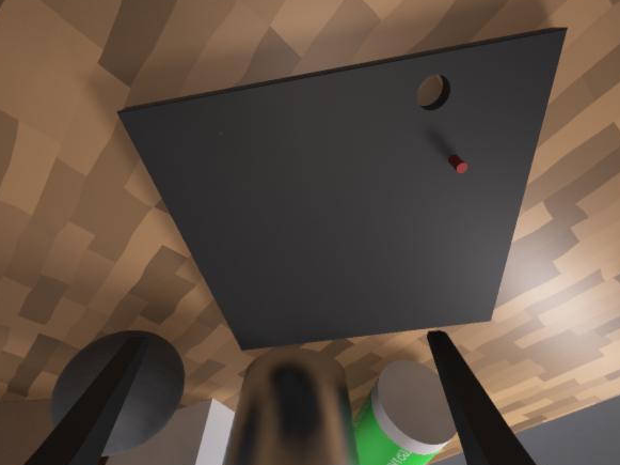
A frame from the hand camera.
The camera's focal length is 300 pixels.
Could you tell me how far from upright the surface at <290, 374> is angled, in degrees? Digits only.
4
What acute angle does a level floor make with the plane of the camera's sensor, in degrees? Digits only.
34
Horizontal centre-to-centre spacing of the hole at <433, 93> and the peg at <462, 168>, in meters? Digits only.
0.029
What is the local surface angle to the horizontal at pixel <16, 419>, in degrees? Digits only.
90
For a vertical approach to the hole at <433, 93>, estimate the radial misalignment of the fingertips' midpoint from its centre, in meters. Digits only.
0.095
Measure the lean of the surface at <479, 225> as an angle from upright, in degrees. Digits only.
90
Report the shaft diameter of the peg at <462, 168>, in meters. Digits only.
0.004
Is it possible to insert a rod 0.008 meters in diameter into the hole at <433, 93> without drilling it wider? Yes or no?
yes
